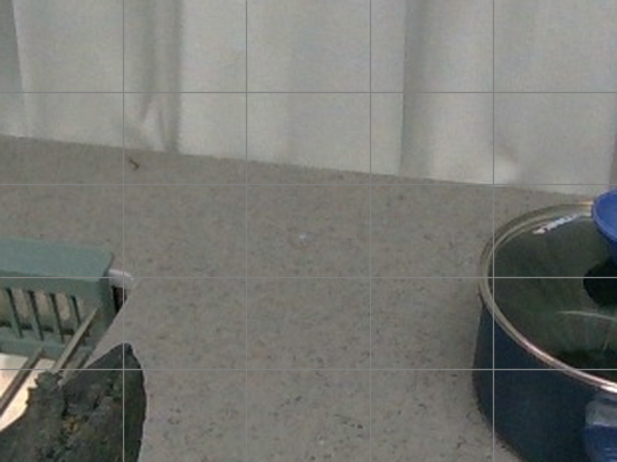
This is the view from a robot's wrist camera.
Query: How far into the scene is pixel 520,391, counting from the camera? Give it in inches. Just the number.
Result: 16.3
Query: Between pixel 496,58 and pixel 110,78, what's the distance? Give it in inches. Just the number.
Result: 13.4
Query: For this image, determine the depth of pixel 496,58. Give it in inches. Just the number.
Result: 25.5
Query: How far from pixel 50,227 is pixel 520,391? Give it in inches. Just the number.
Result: 16.2
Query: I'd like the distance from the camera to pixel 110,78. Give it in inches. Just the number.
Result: 28.5
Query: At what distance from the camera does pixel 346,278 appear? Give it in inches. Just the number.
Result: 23.3
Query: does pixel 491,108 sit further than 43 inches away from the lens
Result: nope
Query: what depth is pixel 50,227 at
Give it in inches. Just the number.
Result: 25.9
